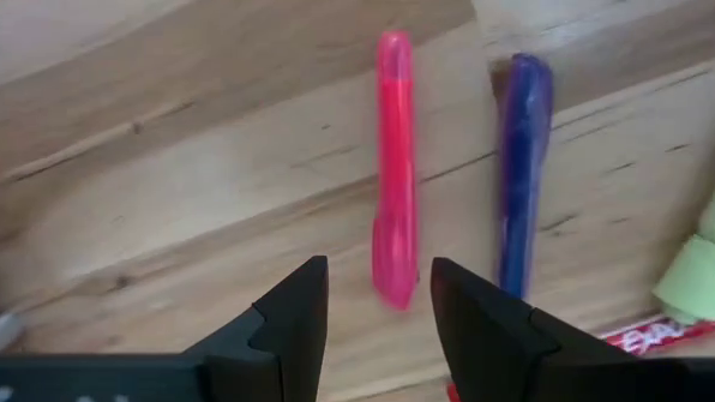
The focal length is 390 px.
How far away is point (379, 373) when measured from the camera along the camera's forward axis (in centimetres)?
15.7

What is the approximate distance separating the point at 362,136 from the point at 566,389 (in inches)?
3.57

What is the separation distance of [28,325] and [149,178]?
3.53 inches

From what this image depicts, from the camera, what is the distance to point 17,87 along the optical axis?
12.3cm

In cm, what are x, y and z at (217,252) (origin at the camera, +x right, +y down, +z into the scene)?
(-5.1, 1.9, 14.1)

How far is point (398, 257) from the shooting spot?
5.16 inches

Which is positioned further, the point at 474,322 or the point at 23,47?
the point at 23,47

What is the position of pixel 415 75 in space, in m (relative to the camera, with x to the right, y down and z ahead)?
(0.018, -0.038, 0.119)

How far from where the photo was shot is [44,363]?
0.033m

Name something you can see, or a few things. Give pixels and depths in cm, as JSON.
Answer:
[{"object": "pink marker", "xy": [392, 171], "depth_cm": 12.2}, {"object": "blue-purple marker", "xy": [522, 171], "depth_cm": 11.8}]

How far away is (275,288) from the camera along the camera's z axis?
8.2cm

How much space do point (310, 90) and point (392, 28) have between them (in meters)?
0.031

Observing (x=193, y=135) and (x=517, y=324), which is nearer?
(x=517, y=324)

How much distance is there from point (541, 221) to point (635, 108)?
0.044m

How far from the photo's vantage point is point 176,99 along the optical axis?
12.3 cm

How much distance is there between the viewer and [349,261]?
140mm

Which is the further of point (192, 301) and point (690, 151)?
point (192, 301)

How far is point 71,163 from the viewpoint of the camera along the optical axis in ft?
0.430
